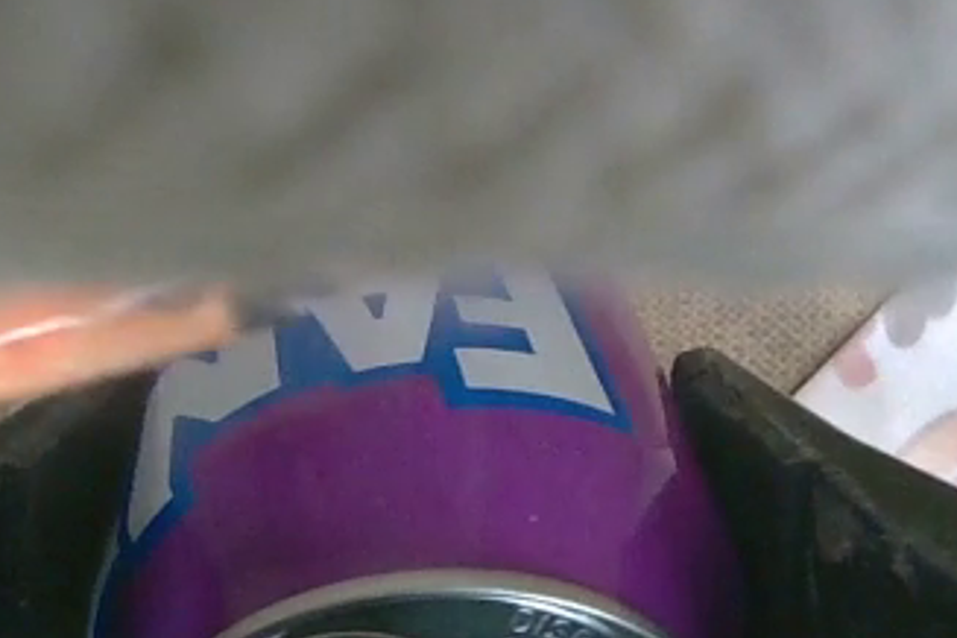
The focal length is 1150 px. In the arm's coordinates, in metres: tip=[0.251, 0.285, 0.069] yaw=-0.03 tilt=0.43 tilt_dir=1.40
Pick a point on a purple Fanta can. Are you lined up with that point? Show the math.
Purple Fanta can: pixel (414, 616)
Spot straight below the gripper: (408, 371)
Error right in the image ~ -0.002 m
Error up in the image ~ 0.014 m (as if seen from straight overhead; perspective puts the point's pixel below the landing spot)
Image right, in the arm's axes = (cos(yaw), sin(yaw)) = (cos(-0.03), sin(-0.03)) = (1.000, -0.030)
Image up, in the arm's axes = (-sin(yaw), cos(yaw)) = (0.030, 1.000)
Move = error right * image right + error up * image up = -0.002 * (1.000, -0.030) + 0.014 * (0.030, 1.000) = (-0.002, 0.014) m
New position = tip + move = (0.251, 0.285) + (-0.002, 0.014) = (0.249, 0.299) m
Length of the move = sqrt((-0.002)**2 + 0.014**2) = 0.014 m
Lined up (within 0.02 m)? 0.014 < 0.02, so yes
